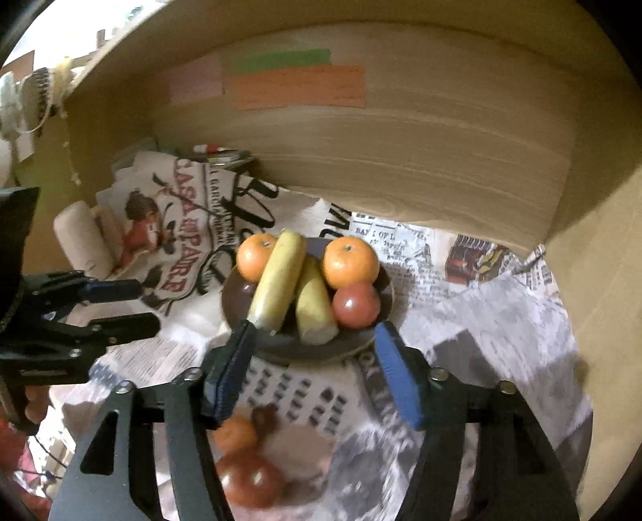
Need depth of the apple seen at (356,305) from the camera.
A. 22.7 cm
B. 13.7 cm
A. 22.7 cm
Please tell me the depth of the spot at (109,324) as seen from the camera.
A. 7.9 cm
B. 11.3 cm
B. 11.3 cm
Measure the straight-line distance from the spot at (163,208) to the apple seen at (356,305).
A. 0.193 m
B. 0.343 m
B. 0.343 m
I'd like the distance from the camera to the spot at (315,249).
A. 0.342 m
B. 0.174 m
A. 0.342 m
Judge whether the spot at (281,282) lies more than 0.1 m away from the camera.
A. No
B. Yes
B. Yes
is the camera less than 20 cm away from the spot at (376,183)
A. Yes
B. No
B. No
